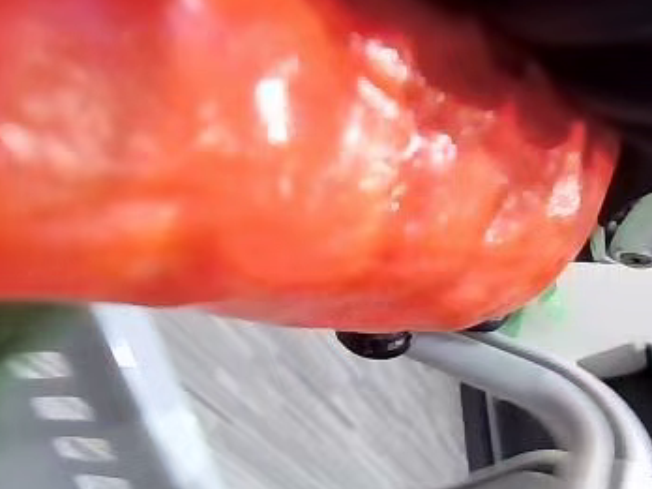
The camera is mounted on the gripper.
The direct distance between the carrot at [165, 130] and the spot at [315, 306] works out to 3.2 centimeters.
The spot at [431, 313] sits 8.0 centimeters from the camera.
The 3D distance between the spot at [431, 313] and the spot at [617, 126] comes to 3.5 centimeters.
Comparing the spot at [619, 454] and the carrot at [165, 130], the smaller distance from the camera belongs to the carrot at [165, 130].
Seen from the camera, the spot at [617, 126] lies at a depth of 6.6 centimeters.
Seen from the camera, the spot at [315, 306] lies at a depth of 7.8 centimeters.
